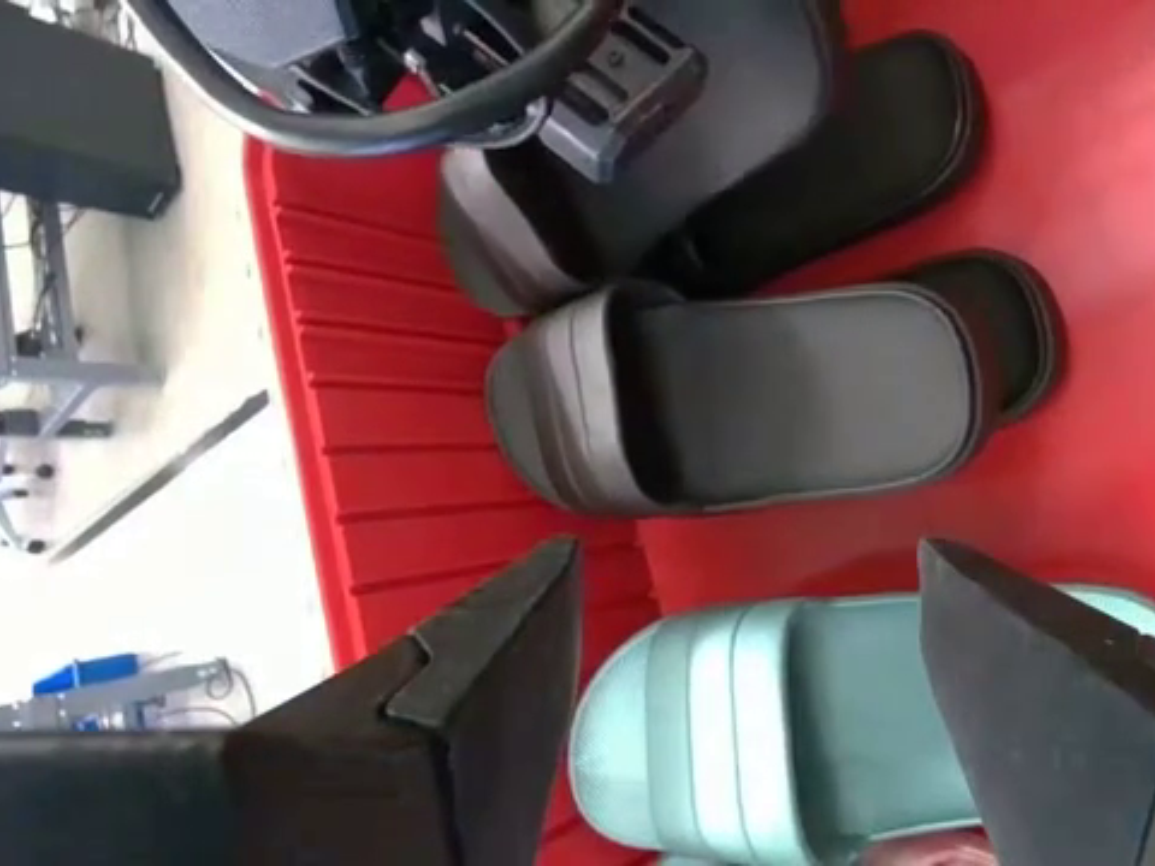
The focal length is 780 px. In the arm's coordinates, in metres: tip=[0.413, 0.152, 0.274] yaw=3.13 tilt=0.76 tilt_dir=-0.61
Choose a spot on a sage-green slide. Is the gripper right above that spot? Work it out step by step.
Sage-green slide: pixel (763, 749)
Where the gripper would land: (1127, 510)
Error right in the image ≈ -0.102 m
Error up in the image ≈ -0.086 m
Image right, in the arm's axes = (cos(yaw), sin(yaw)) = (cos(3.13), sin(3.13)) = (-1.000, 0.012)
Image up, in the arm's axes = (-sin(yaw), cos(yaw)) = (-0.012, -1.000)
Move = error right × image right + error up × image up = -0.102 × (-1.000, 0.012) + (-0.086) × (-0.012, -1.000) = (0.103, 0.085) m
Target = tip + move = (0.413, 0.152) + (0.103, 0.085) = (0.516, 0.237) m
Length of the move = √(0.103² + 0.085²) = 0.134 m
Lined up (within 0.02 m)? 0.134 ≥ 0.02, so no
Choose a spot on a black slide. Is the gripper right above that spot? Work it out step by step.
Black slide: pixel (677, 407)
Where the gripper would land: (1127, 510)
Error right in the image ≈ -0.152 m
Error up in the image ≈ 0.045 m
Image right, in the arm's axes = (cos(yaw), sin(yaw)) = (cos(3.13), sin(3.13)) = (-1.000, 0.012)
Image up, in the arm's axes = (-sin(yaw), cos(yaw)) = (-0.012, -1.000)
Move = error right × image right + error up × image up = -0.152 × (-1.000, 0.012) + 0.045 × (-0.012, -1.000) = (0.151, -0.047) m
Target = tip + move = (0.413, 0.152) + (0.151, -0.047) = (0.564, 0.105) m
Length of the move = √(0.151² + (-0.047)²) = 0.158 m
Lined up (within 0.02 m)? 0.158 ≥ 0.02, so no
